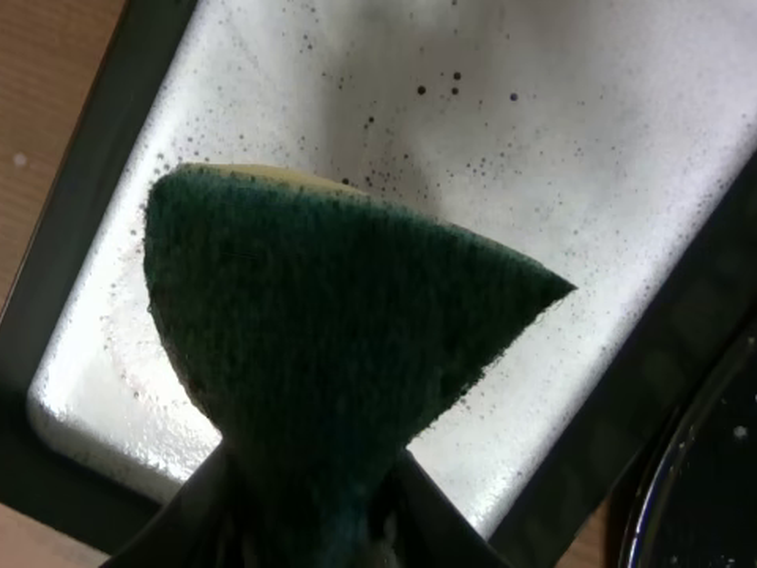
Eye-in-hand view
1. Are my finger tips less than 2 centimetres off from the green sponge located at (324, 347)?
No
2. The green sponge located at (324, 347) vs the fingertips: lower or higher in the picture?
Higher
